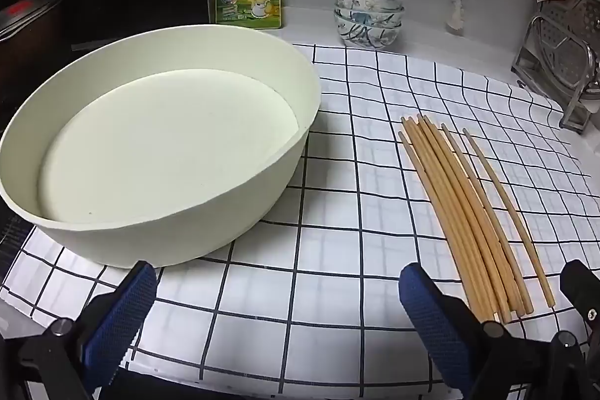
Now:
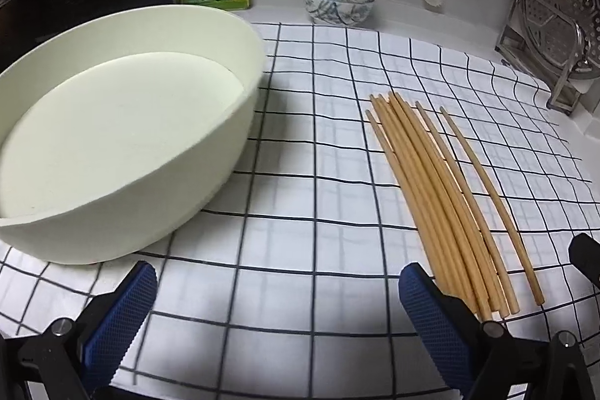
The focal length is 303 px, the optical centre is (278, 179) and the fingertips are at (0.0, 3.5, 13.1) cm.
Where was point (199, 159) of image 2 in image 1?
[266, 179]
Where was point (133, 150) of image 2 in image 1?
[192, 164]
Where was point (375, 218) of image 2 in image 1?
[410, 229]
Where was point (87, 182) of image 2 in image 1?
[147, 192]
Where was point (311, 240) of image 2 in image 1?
[358, 247]
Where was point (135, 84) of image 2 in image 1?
[185, 101]
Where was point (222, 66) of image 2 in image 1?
[270, 88]
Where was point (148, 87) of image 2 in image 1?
[199, 105]
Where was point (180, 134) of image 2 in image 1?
[237, 151]
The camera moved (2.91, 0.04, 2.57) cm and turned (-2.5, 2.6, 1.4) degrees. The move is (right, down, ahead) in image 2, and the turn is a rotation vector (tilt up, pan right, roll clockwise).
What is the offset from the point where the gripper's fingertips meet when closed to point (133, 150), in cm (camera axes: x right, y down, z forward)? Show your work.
Match in image 1: (192, 164)
Lens distortion: too large to triangulate
Depth ≈ 21.3 cm
Right of the camera ≈ -11.1 cm
Down from the camera ≈ -2.2 cm
From the fingertips = (right, down, depth) − fingertips = (-11.1, -2.2, 21.3) − (0.0, 3.5, 13.1) = (-11.1, -5.7, 8.2) cm
Between the fingers? no
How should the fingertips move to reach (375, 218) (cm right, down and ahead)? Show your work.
Match in image 1: (410, 229)
Lens distortion: too large to triangulate
Depth ≈ 21.0 cm
Right of the camera ≈ 7.0 cm
Down from the camera ≈ 2.8 cm
From the fingertips = (right, down, depth) − fingertips = (7.0, 2.8, 21.0) − (0.0, 3.5, 13.1) = (7.0, -0.7, 7.9) cm
Between the fingers? no
